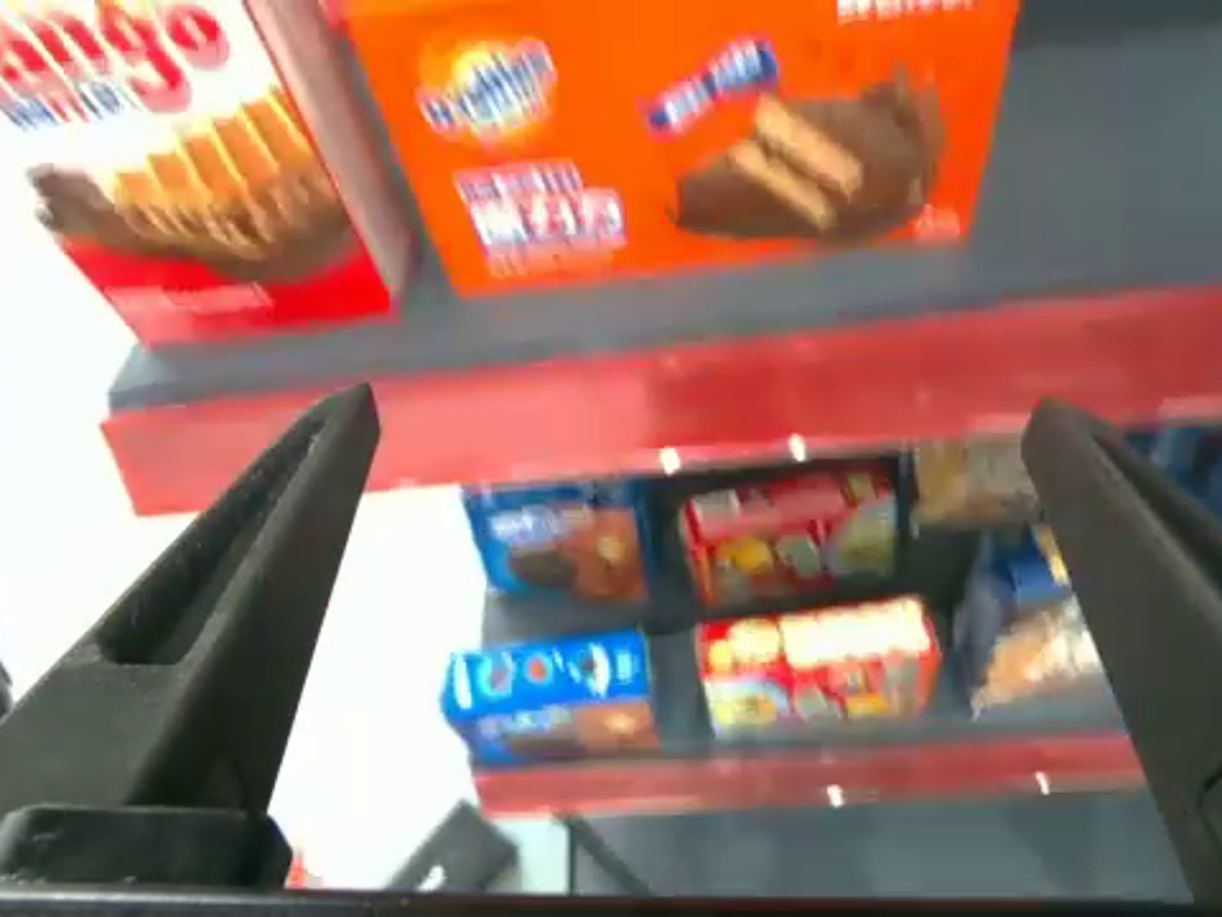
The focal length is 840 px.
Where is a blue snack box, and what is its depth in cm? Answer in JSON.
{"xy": [546, 701], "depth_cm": 52.2}
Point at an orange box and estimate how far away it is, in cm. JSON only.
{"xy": [653, 136], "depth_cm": 23.7}
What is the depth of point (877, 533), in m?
0.599
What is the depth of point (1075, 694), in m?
0.538
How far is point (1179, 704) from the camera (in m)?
0.090
